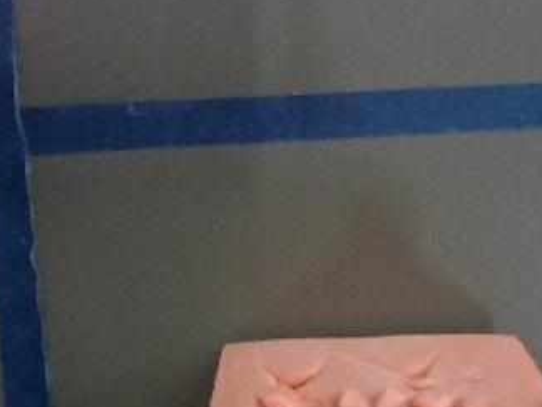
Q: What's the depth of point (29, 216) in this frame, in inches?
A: 6.5 in
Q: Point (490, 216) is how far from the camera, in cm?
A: 16.6 cm
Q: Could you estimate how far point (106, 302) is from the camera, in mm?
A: 169 mm
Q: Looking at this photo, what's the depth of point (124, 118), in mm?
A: 159 mm
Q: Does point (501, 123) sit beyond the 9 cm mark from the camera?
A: yes
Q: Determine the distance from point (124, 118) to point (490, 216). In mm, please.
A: 80 mm
